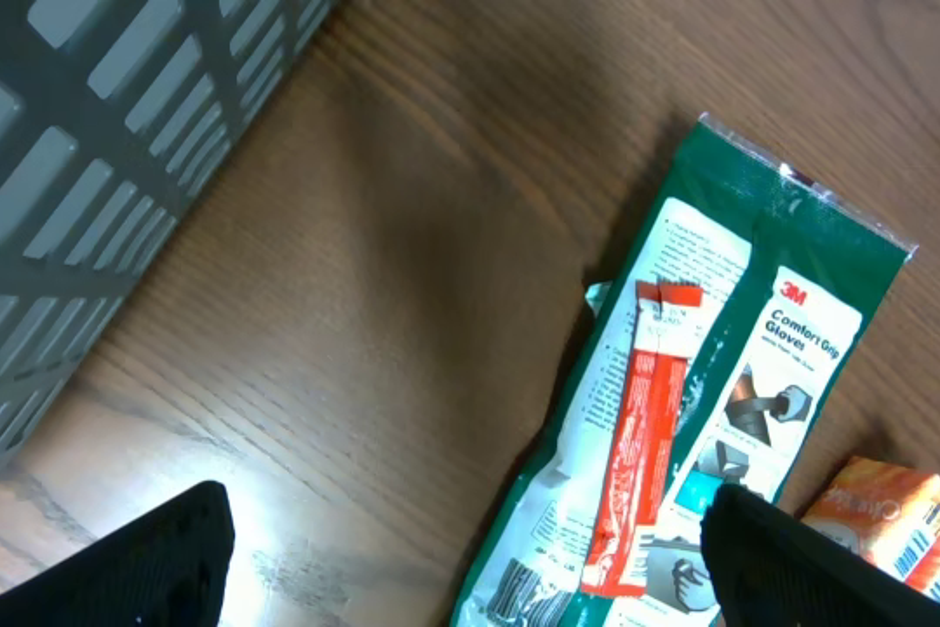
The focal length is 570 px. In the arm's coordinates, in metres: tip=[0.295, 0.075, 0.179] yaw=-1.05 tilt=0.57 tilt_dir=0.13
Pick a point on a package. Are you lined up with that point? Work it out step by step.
Package: at (751, 235)
Going straight down, the gripper lands at: (369, 407)
Gap right in the picture ≈ 0.179 m
Gap up in the picture ≈ 0.085 m
Picture right, in the arm's axes = (cos(yaw), sin(yaw)) = (cos(-1.05), sin(-1.05)) = (0.498, -0.867)
Picture up, in the arm's axes = (-sin(yaw), cos(yaw)) = (0.867, 0.498)
Move = gap right * picture right + gap up * picture up = 0.179 * (0.498, -0.867) + 0.085 * (0.867, 0.498) = (0.163, -0.113) m
Target = tip + move = (0.295, 0.075) + (0.163, -0.113) = (0.458, -0.038) m
Distance to move = sqrt(0.163^2 + (-0.113)^2) = 0.198 m
Lined up (within 0.02 m)? 0.198 >= 0.02, so no
